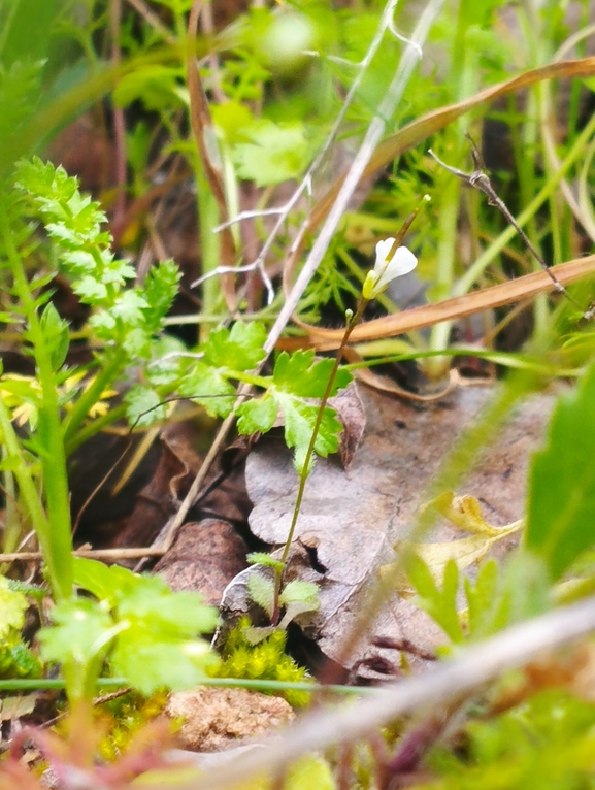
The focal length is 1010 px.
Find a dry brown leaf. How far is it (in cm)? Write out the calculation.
Position in the image: (385, 505)
Edge pixels: (288, 575), (550, 396)
Size in the image = sqrt((550 - 288)**2 + (575 - 396)**2) = 317 px
True size ~ 4.6 cm
Depth = focal length * true size / size in the image = 1010 * 4.6 / 317 = 14.7 cm
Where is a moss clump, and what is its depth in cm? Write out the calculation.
Position in the image: (261, 661)
Edge pixels: (226, 643), (309, 694)
Size in the image = sqrt((309 - 226)**2 + (694 - 643)**2) = 97 px
True size ~ 1.2 cm
Depth = focal length * true size / size in the image = 1010 * 1.2 / 97 = 12.5 cm
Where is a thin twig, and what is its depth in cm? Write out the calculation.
Position in the image: (502, 207)
Edge pixels: (430, 150), (585, 315)
Size in the image = sqrt((585 - 430)**2 + (315 - 150)**2) = 226 px
True size ~ 3.1 cm
Depth = focal length * true size / size in the image = 1010 * 3.1 / 226 = 13.9 cm
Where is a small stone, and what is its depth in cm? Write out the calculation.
Position in the image: (225, 717)
Edge pixels: (170, 717), (294, 713)
Size in the image = sqrt((294 - 170)**2 + (717 - 713)**2) = 124 px
True size ~ 1.5 cm
Depth = focal length * true size / size in the image = 1010 * 1.5 / 124 = 12.2 cm
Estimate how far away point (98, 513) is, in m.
0.165
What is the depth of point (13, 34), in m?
0.149
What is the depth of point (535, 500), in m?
0.104
